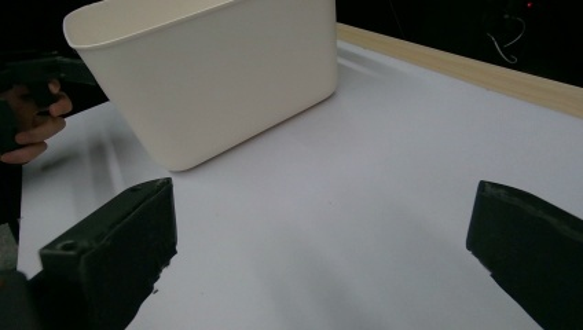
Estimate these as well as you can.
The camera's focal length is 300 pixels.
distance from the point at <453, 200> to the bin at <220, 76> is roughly 0.229 metres
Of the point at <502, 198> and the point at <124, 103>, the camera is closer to the point at <502, 198>.
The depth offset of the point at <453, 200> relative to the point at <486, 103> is -0.076 metres.
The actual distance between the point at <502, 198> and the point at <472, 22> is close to 1.413 metres.
